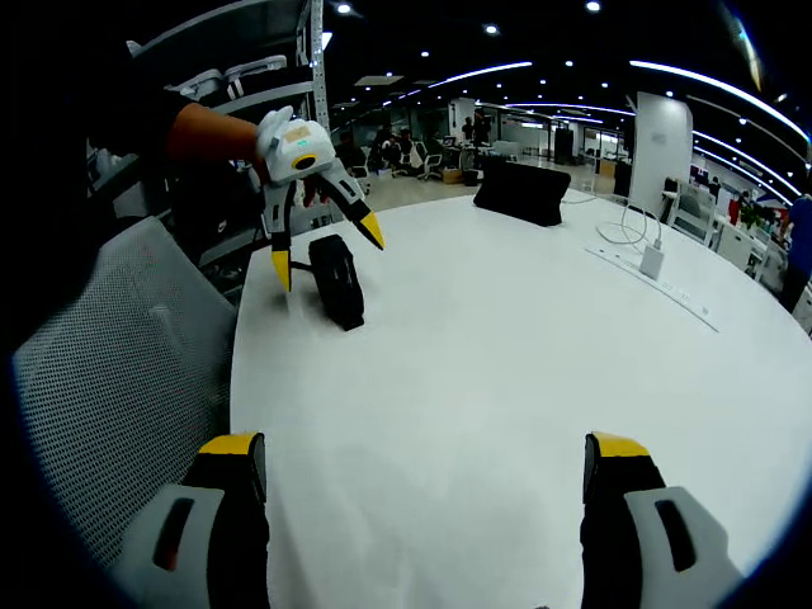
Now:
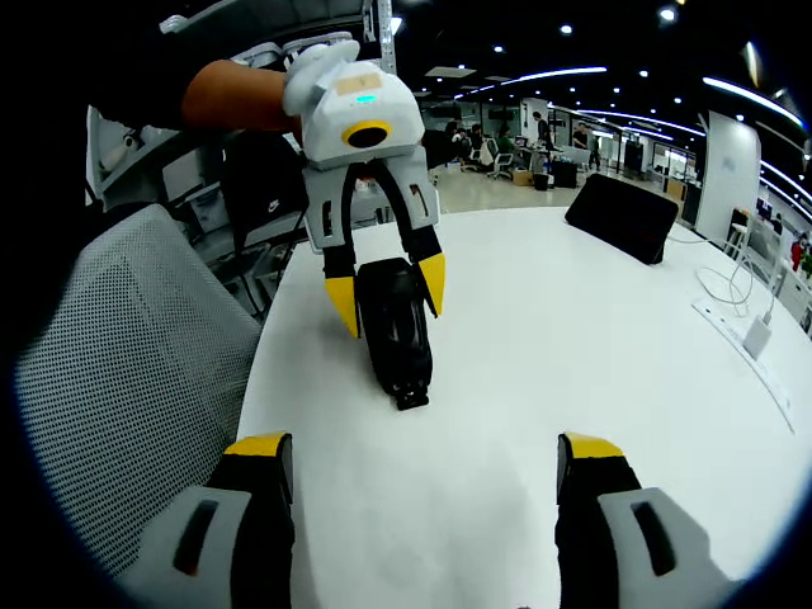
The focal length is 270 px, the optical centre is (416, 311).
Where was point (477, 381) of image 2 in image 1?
[397, 308]
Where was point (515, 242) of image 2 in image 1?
[428, 225]
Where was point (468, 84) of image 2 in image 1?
[396, 90]
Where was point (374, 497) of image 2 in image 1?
[335, 380]
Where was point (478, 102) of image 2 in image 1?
[407, 106]
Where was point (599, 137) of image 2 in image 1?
[528, 128]
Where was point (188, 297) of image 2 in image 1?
[185, 284]
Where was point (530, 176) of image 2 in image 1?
[460, 174]
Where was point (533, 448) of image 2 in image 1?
[438, 338]
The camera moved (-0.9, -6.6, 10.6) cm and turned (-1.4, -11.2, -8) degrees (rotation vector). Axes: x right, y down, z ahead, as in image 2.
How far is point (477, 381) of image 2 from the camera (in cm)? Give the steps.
Same point in image 1: (397, 308)
Lens distortion: small
With the camera's turn undone = (397, 308) rotated by (1.4, 11.2, 8) degrees = (451, 302)
Shift in y = 302 − 381 = -79 px
Pixels from centre = 302 − 311 = -9 px
Depth = (focal length × move down − pixels from centre × move ahead) ÷ shift = (270 × (-6.6) − (-9) × 10.6) ÷ (-79) = (-1782 − (-95.4)) ÷ (-79) = -1686.6 ÷ (-79) = 21.3 cm
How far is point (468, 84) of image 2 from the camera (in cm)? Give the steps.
Same point in image 1: (396, 90)
Lens distortion: too large to triangulate
Estimated depth ≈ 437.8 cm
